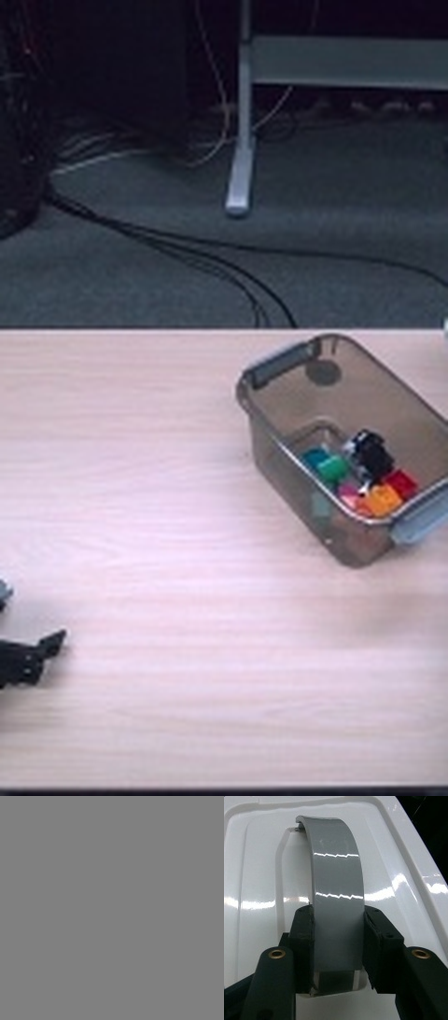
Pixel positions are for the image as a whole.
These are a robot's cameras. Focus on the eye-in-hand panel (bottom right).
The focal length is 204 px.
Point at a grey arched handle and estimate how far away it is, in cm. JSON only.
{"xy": [336, 880], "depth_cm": 9.4}
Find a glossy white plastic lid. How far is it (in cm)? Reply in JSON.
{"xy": [237, 902], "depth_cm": 16.8}
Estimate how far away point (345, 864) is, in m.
0.10
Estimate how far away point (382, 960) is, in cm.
7.4
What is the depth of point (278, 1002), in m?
0.05
